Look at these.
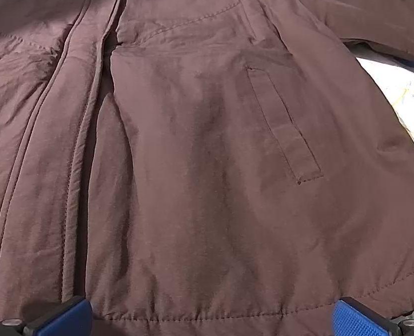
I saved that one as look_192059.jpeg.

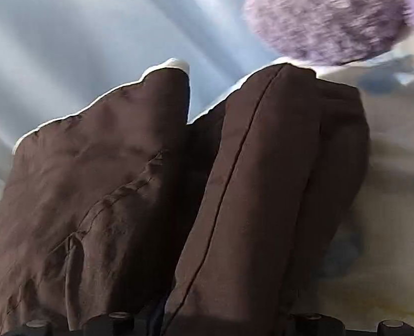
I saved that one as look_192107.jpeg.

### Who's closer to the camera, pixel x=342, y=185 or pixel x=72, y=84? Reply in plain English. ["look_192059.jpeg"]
Of pixel x=342, y=185 and pixel x=72, y=84, nearest the camera position is pixel x=342, y=185.

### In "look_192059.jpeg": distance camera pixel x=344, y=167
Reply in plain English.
Measured from the camera, pixel x=344, y=167 is 231mm away.

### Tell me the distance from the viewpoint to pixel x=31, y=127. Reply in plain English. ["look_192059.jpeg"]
Pixel x=31, y=127 sits 248mm from the camera.

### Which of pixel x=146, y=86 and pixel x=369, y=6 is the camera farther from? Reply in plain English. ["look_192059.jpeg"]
Of pixel x=146, y=86 and pixel x=369, y=6, the more remote from the camera is pixel x=369, y=6.

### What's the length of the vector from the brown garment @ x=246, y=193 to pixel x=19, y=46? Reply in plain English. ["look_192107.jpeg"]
The distance separating the brown garment @ x=246, y=193 and pixel x=19, y=46 is roughly 498mm.

